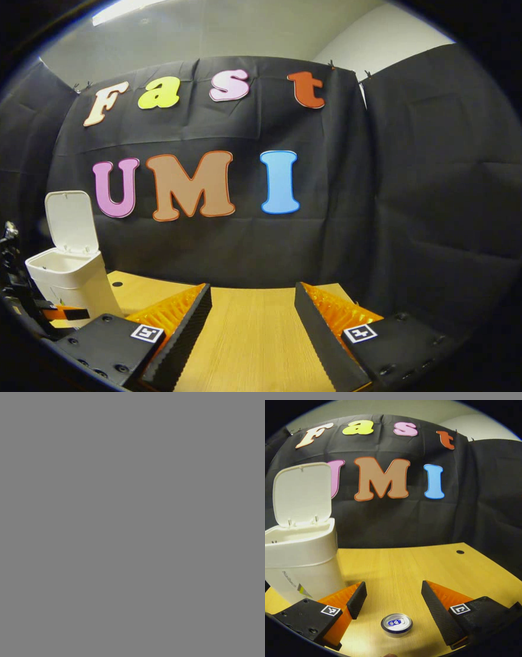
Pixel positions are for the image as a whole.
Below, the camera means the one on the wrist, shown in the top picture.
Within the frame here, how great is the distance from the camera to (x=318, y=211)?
2.451 ft

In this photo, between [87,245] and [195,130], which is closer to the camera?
[87,245]

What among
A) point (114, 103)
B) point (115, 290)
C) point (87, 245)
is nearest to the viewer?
point (87, 245)

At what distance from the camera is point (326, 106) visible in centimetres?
78.1

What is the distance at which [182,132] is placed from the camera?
0.737 meters

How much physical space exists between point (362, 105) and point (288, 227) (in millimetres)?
789

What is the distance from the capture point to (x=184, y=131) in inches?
29.05

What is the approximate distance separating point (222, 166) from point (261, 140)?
0.192 m

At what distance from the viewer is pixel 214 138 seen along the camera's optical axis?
74.1 cm

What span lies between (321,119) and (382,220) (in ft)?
1.860

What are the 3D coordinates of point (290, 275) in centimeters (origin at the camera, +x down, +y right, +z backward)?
(36.9, 13.1, -74.1)

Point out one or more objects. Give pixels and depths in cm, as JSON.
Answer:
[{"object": "black cloth wall", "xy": [408, 209], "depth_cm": 61.6}]

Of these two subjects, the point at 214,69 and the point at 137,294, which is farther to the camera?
the point at 214,69

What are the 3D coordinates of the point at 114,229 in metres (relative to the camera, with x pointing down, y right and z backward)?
(0.160, -0.682, -0.708)

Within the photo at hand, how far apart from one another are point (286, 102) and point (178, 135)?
19.29 inches

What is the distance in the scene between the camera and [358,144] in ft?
2.560

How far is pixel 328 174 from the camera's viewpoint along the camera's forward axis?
75.3 centimetres

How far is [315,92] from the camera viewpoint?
79.3cm
